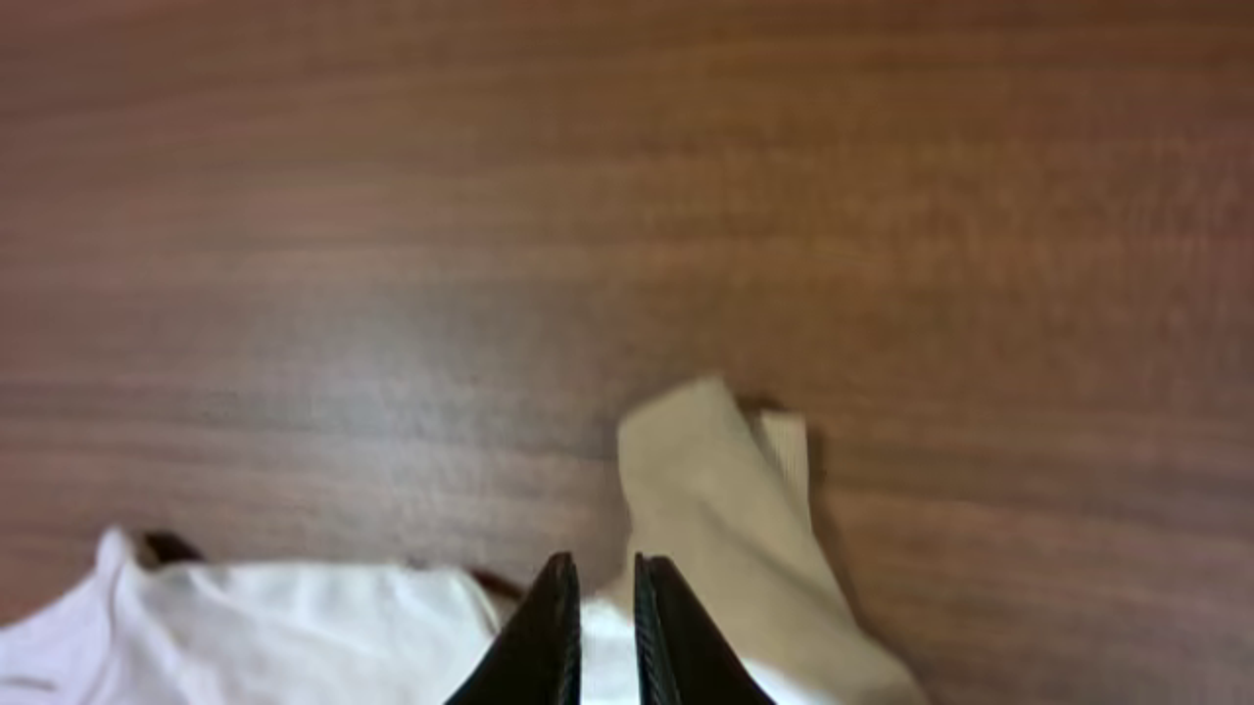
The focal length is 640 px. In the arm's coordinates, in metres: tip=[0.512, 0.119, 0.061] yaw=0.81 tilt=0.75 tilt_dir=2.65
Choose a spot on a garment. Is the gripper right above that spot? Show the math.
Garment: at (189, 633)
Spot straight below the gripper: (689, 565)
Gap right in the image: about -0.158 m
Gap up in the image: about -0.024 m
Image right, in the arm's axes = (cos(yaw), sin(yaw)) = (cos(0.81), sin(0.81)) = (0.689, 0.724)
Image up, in the arm's axes = (-sin(yaw), cos(yaw)) = (-0.724, 0.689)
Move = gap right * image right + gap up * image up = -0.158 * (0.689, 0.724) + (-0.024) * (-0.724, 0.689) = (-0.091, -0.131) m
New position = tip + move = (0.512, 0.119) + (-0.091, -0.131) = (0.421, -0.012) m
Distance to move = sqrt((-0.091)^2 + (-0.131)^2) = 0.160 m
Lined up (within 0.02 m)? 0.160 >= 0.02, so no
